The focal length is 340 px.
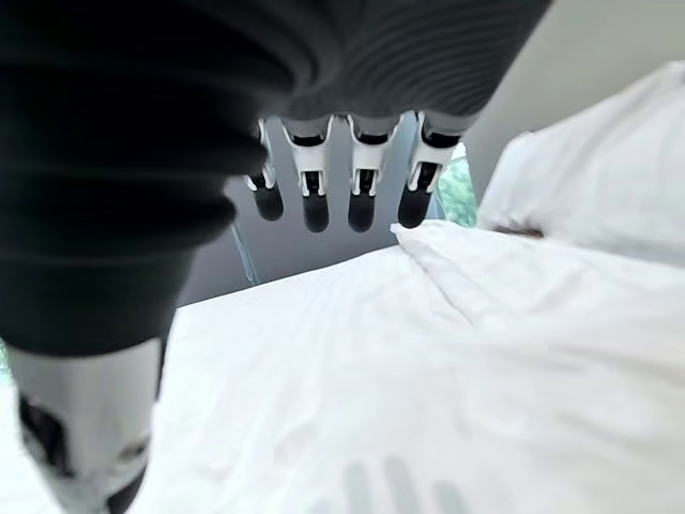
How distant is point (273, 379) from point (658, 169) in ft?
1.95

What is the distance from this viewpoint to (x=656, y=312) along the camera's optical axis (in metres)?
0.35

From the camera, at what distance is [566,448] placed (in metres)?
0.24

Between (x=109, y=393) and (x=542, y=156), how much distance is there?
2.665 feet

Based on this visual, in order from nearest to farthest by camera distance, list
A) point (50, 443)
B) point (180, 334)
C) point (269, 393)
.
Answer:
point (50, 443)
point (269, 393)
point (180, 334)

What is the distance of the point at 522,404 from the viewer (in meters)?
0.29

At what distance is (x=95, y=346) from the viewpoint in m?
0.06

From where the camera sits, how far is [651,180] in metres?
0.47

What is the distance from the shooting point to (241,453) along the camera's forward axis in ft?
1.07

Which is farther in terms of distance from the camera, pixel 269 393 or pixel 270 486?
pixel 269 393

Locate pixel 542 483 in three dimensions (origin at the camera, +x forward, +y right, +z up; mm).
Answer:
(219, 140, -136)

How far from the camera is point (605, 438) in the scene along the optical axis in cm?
23.5

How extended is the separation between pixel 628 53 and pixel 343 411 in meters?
0.75

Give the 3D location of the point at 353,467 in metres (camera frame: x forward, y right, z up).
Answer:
(0.274, 0.022, -0.157)

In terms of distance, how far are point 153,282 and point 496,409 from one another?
311 mm

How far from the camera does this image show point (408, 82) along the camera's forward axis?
7.9cm

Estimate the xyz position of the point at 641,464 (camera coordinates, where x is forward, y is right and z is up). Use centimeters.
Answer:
(21.1, 20.0, -12.1)

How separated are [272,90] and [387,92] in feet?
0.11

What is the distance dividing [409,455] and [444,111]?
26.2cm

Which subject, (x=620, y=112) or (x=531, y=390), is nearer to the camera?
(x=531, y=390)

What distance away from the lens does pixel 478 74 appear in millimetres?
78

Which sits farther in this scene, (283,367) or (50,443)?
(283,367)

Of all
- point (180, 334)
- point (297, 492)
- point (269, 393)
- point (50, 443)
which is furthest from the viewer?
point (180, 334)
